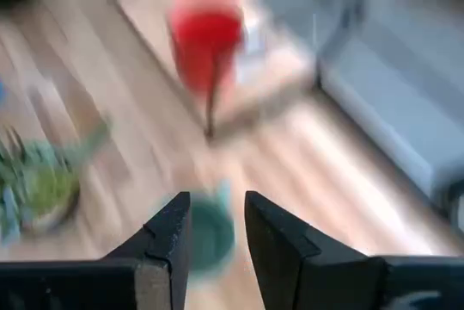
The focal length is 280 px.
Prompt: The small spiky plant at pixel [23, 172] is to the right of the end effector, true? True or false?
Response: False.

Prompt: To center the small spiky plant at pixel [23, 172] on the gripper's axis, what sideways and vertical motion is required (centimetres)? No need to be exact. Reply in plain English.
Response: To center the small spiky plant at pixel [23, 172] on the tool axis, the gripper moves 20 cm left and 7 cm down.

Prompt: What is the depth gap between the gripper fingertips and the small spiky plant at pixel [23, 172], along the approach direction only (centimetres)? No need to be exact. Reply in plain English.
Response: In the pointing direction, the distance still to close between the jaws and the small spiky plant at pixel [23, 172] is 19 cm.

